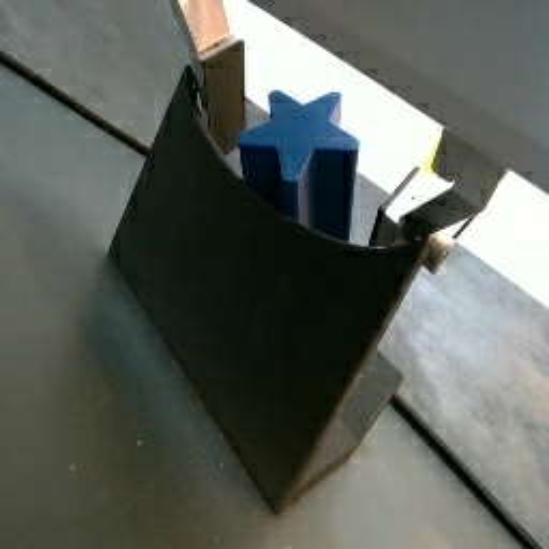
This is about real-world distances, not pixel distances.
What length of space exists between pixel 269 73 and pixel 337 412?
0.682m

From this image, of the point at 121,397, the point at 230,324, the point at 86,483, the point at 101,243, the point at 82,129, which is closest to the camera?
the point at 86,483

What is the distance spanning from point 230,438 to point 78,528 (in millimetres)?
56

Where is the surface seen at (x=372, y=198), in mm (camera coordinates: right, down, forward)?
(139, -79, 449)

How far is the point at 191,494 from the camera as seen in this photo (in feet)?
0.282

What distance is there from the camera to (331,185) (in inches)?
4.96

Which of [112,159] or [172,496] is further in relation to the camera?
[112,159]

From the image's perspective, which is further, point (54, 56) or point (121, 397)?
point (54, 56)

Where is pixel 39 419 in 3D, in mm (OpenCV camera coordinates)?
(-51, 24, 74)

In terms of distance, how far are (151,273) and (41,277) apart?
0.042 meters

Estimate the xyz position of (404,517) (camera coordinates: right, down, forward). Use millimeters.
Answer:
(62, 82, 151)

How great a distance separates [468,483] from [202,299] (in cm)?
25.6

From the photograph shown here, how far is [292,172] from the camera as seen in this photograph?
4.54 inches

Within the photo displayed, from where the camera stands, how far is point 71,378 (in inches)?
3.48

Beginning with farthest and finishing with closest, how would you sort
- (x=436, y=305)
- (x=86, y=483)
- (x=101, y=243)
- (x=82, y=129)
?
(x=436, y=305) > (x=82, y=129) > (x=101, y=243) > (x=86, y=483)

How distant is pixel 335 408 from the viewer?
0.324 ft

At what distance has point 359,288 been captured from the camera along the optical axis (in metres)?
0.099

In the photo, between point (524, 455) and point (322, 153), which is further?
point (524, 455)

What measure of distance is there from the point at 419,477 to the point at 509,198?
416 millimetres

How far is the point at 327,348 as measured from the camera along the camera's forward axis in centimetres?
10.2

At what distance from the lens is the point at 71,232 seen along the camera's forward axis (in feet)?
0.495

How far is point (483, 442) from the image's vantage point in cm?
27.6

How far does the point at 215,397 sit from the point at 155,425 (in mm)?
27
